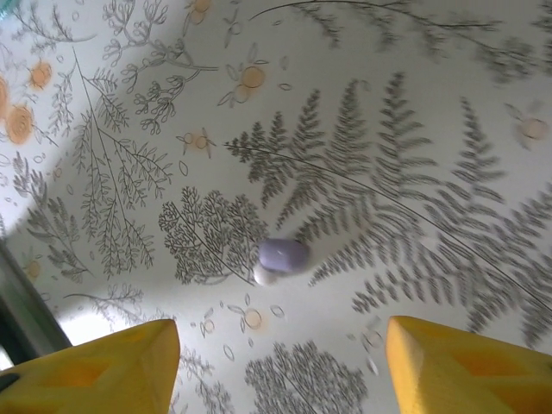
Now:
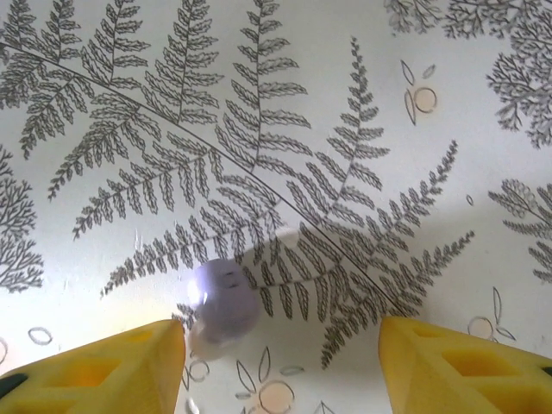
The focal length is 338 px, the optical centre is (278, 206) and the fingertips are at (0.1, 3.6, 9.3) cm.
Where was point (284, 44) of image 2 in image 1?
[411, 113]
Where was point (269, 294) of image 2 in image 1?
[420, 286]
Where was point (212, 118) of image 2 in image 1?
[367, 170]
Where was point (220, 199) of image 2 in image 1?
[378, 221]
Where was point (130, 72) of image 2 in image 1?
[316, 151]
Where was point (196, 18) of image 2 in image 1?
[350, 110]
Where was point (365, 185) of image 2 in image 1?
[488, 200]
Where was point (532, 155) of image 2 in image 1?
out of view
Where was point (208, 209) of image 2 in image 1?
[370, 228]
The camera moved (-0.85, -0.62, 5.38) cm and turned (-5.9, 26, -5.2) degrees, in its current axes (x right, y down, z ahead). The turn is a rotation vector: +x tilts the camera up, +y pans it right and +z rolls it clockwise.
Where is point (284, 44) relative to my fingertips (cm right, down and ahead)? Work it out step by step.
In image 1: (411, 113)
Lens distortion: small
Without the rotation = (411, 113) rotated by (5.9, -26, 5.2) degrees = (262, 88)
Parallax in y = 88 - 44 = 44 px
Pixels from centre = 88 - 206 = -118 px
Depth = (focal length × move down - pixels from centre × move ahead) / parallax = (338 × (-0.62) - (-118) × 5.38) / 44 = (-209.56 - (-634.84)) / 44 = 425.28 / 44 = 9.7 cm
Right of the camera = (x - centre x) × depth / focal length = (284 - 278) × 9.7 / 338 = 0.2 cm
Down from the camera = (y - centre y) × depth / focal length = (44 - 206) × 9.7 / 338 = -4.6 cm
Offset = (right, down, depth) - fingertips = (0.2, -4.6, 9.7) - (0.1, 3.6, 9.3) = (0.1, -8.2, 0.4) cm
Between the fingers? no
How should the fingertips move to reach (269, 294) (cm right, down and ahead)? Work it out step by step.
In image 1: (420, 286)
Lens distortion: small
Without the rotation = (420, 286) rotated by (5.9, -26, 5.2) degrees = (253, 250)
Parallax in y = 250 - 294 = -44 px
Pixels from centre = 250 - 206 = 44 px
Depth = (focal length × move down - pixels from centre × move ahead) / parallax = (338 × (-0.62) - 44 × 5.38) / (-44) = (-209.56 - 236.72) / (-44) = -446.28 / (-44) = 10.1 cm
Right of the camera = (x - centre x) × depth / focal length = (269 - 278) × 10.1 / 338 = -0.3 cm
Down from the camera = (y - centre y) × depth / focal length = (294 - 206) × 10.1 / 338 = 2.6 cm
Offset = (right, down, depth) - fingertips = (-0.3, 2.6, 10.1) - (0.1, 3.6, 9.3) = (-0.4, -1.0, 0.8) cm
Between the fingers? maybe
